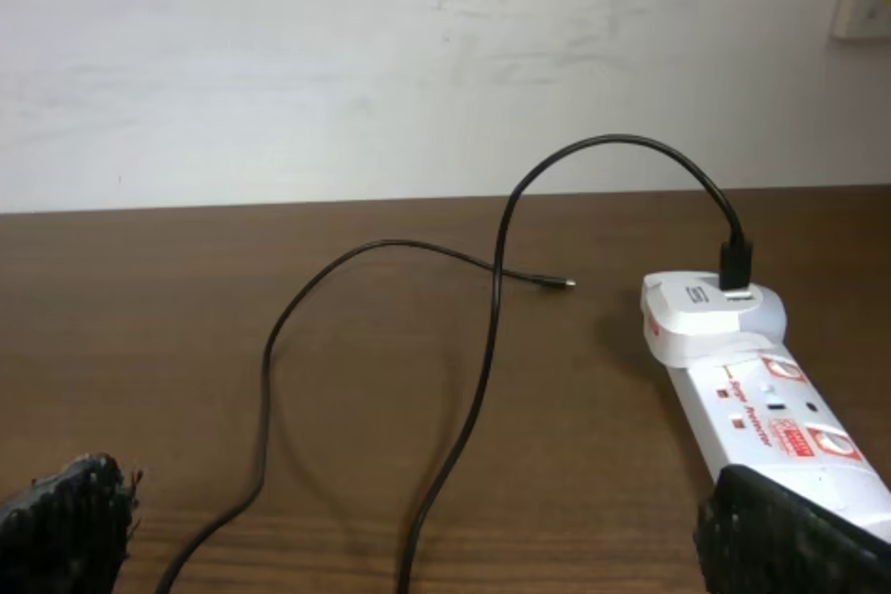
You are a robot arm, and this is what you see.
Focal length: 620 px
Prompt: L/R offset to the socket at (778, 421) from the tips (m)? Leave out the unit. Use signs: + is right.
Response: +0.174

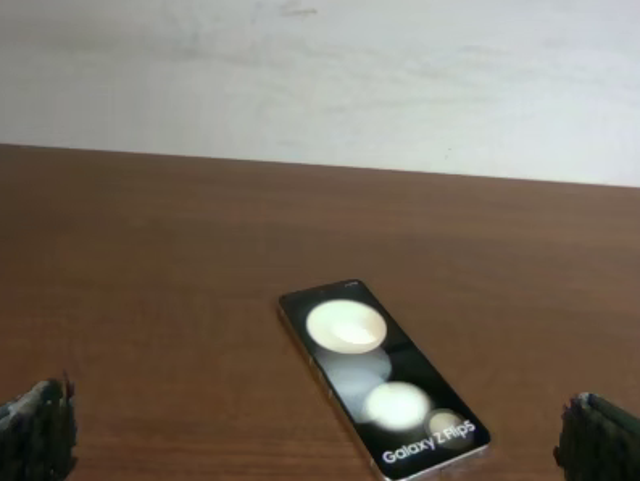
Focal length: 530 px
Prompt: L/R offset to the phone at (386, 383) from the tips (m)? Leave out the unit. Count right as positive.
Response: +0.037

